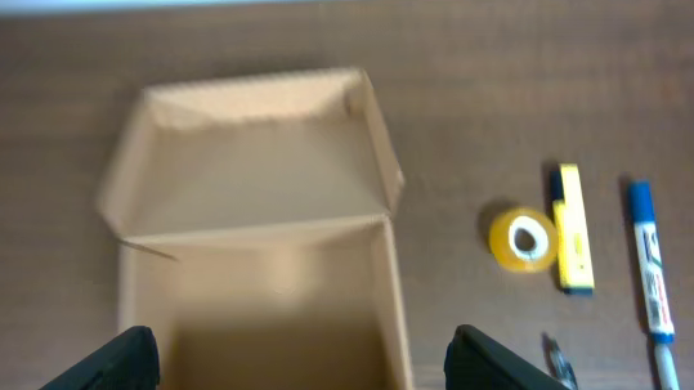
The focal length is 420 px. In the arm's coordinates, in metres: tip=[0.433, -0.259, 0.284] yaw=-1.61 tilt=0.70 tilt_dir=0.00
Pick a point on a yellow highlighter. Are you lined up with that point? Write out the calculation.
Yellow highlighter: at (564, 179)
Spot straight below the gripper: (317, 313)
Offset right in the image: about 0.225 m
Offset up in the image: about 0.121 m
Image right, in the arm's axes = (cos(yaw), sin(yaw)) = (cos(-1.61), sin(-1.61)) = (-0.039, -0.999)
Image up, in the arm's axes = (-sin(yaw), cos(yaw)) = (0.999, -0.039)
Move = offset right * image right + offset up * image up = 0.225 * (-0.039, -0.999) + 0.121 * (0.999, -0.039) = (0.112, -0.229) m
Goal = tip + move = (0.433, -0.259) + (0.112, -0.229) = (0.545, -0.488) m
Length of the move = sqrt(0.112^2 + (-0.229)^2) = 0.255 m
Lined up (within 0.02 m)? 0.255 >= 0.02, so no
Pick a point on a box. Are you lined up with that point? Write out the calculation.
Box: at (250, 195)
Spot straight below the gripper: (317, 313)
Offset right in the image: about -0.053 m
Offset up in the image: about 0.091 m
Image right, in the arm's axes = (cos(yaw), sin(yaw)) = (cos(-1.61), sin(-1.61)) = (-0.039, -0.999)
Image up, in the arm's axes = (-sin(yaw), cos(yaw)) = (0.999, -0.039)
Move = offset right * image right + offset up * image up = -0.053 * (-0.039, -0.999) + 0.091 * (0.999, -0.039) = (0.093, 0.049) m
Goal = tip + move = (0.433, -0.259) + (0.093, 0.049) = (0.526, -0.210) m
Length of the move = sqrt(0.093^2 + 0.049^2) = 0.105 m
Lined up (within 0.02 m)? 0.105 >= 0.02, so no
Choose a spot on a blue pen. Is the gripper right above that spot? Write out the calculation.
Blue pen: at (662, 330)
Spot straight below the gripper: (317, 313)
Offset right in the image: about 0.292 m
Offset up in the image: about -0.011 m
Image right, in the arm's axes = (cos(yaw), sin(yaw)) = (cos(-1.61), sin(-1.61)) = (-0.039, -0.999)
Image up, in the arm's axes = (-sin(yaw), cos(yaw)) = (0.999, -0.039)
Move = offset right * image right + offset up * image up = 0.292 * (-0.039, -0.999) + (-0.011) * (0.999, -0.039) = (-0.022, -0.291) m
Goal = tip + move = (0.433, -0.259) + (-0.022, -0.291) = (0.411, -0.550) m
Length of the move = sqrt((-0.022)^2 + (-0.291)^2) = 0.292 m
Lined up (within 0.02 m)? 0.292 >= 0.02, so no
